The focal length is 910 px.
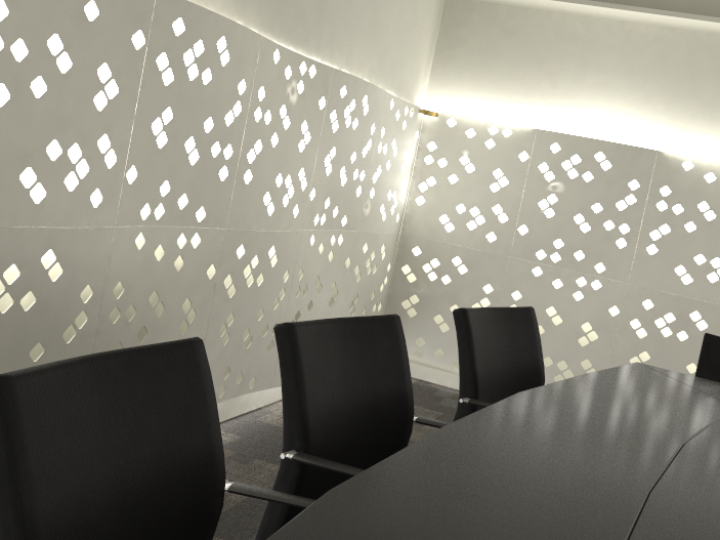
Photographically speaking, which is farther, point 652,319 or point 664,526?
point 652,319

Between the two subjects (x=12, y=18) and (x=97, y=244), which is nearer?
(x=12, y=18)

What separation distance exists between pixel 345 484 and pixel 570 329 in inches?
135

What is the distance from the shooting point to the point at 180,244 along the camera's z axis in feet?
9.70

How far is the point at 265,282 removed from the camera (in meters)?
3.42

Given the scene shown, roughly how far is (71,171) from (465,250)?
2.62 metres

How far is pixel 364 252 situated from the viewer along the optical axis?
4.49 m

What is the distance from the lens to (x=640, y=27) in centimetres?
439

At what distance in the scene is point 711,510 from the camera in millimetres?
1333

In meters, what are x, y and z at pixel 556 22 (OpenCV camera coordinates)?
(1.00, -1.26, 4.54)

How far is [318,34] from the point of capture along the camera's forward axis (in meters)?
3.50

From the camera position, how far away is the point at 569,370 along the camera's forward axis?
4576mm

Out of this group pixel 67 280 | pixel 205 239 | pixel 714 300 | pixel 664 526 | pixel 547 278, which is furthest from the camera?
pixel 547 278

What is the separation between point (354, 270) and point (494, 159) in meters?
0.91

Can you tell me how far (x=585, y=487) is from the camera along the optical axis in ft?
4.37

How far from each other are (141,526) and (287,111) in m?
2.27

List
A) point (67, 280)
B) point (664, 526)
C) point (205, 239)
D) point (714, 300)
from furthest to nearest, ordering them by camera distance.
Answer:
point (714, 300) > point (205, 239) > point (67, 280) > point (664, 526)

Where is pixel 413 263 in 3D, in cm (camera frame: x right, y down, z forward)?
(28, -3, 471)

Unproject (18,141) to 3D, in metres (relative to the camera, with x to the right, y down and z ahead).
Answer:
(-0.78, -0.29, 2.11)

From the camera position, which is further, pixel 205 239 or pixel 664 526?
pixel 205 239

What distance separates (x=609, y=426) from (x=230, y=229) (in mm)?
1698

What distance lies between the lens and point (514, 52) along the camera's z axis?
462cm

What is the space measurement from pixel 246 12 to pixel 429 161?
198cm
